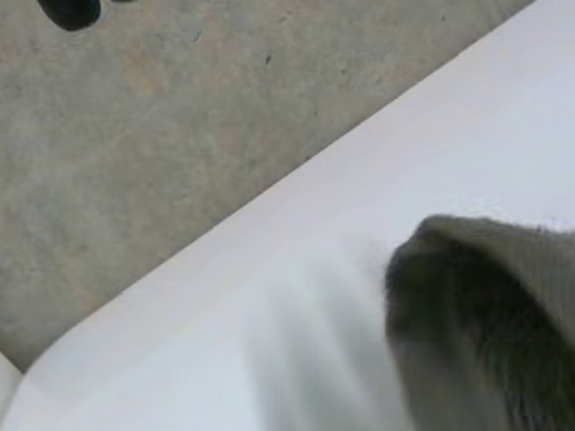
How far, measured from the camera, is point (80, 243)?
568mm

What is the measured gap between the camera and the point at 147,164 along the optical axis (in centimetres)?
55.7

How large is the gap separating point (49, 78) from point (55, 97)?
0.016m

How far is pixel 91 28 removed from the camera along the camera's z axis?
513 mm

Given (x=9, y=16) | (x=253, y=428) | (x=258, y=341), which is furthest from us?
(x=9, y=16)

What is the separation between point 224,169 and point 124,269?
134 mm

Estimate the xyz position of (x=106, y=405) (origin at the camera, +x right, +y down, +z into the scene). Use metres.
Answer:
(-0.115, 0.121, 0.396)

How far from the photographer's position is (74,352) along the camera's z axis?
0.526 m

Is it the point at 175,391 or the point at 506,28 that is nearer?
the point at 175,391

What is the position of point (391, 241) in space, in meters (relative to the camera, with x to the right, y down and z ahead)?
(0.060, 0.015, 0.343)

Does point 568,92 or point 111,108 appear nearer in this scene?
point 568,92

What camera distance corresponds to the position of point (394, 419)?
0.760 ft

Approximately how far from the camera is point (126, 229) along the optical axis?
22.50 inches

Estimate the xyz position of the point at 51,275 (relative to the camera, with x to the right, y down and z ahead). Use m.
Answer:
(-0.219, 0.055, 0.573)

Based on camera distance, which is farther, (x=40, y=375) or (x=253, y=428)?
(x=40, y=375)

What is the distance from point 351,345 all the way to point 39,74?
38.3cm

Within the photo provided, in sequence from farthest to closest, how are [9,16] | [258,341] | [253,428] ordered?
[9,16]
[258,341]
[253,428]

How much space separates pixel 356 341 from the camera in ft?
0.942

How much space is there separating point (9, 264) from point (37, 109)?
146 millimetres

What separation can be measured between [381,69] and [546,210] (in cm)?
31.9

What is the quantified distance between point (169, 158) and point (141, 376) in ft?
0.736

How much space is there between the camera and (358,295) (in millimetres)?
319

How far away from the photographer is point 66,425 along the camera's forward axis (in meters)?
0.409
